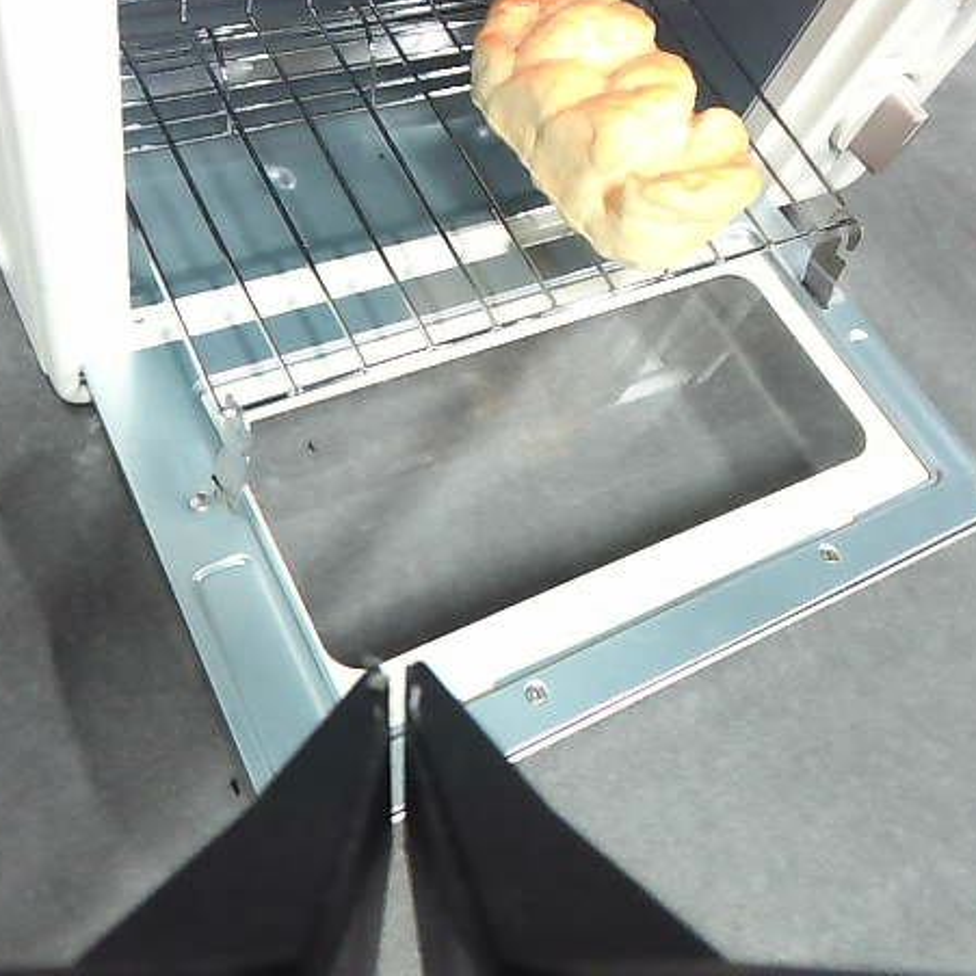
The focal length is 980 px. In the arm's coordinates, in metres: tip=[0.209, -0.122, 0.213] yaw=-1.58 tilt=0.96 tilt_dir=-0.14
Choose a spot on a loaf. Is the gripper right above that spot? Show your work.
Loaf: pixel (615, 113)
Where the gripper would land: (283, 933)
Offset right in the image ≈ 0.080 m
Offset up in the image ≈ 0.214 m
Image right, in the arm's axes = (cos(yaw), sin(yaw)) = (cos(-1.58), sin(-1.58)) = (-0.009, -1.000)
Image up, in the arm's axes = (-sin(yaw), cos(yaw)) = (1.000, -0.009)
Move = offset right * image right + offset up * image up = 0.080 * (-0.009, -1.000) + 0.214 * (1.000, -0.009) = (0.213, -0.082) m
Target = tip + move = (0.209, -0.122) + (0.213, -0.082) = (0.422, -0.204) m
Length of the move = sqrt(0.213^2 + (-0.082)^2) = 0.228 m
Lined up (within 0.02 m)? 0.228 >= 0.02, so no
